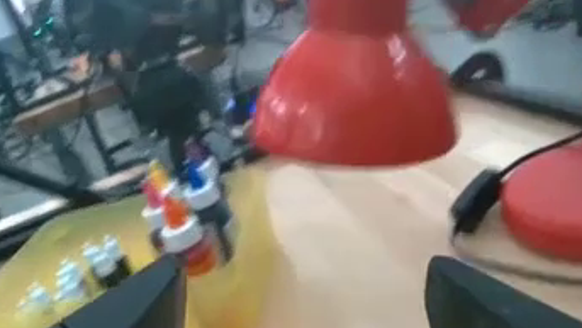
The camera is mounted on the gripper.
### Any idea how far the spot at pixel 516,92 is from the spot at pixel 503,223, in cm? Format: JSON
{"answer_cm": 26.4}

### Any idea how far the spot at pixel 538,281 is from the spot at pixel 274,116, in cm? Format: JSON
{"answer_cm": 21.2}

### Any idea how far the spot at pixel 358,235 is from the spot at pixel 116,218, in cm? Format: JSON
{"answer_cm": 27.5}

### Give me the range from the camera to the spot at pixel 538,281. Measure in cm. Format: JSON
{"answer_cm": 36.9}

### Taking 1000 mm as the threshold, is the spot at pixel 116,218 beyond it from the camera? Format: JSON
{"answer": false}

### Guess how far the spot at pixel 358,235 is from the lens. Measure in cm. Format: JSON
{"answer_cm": 49.1}

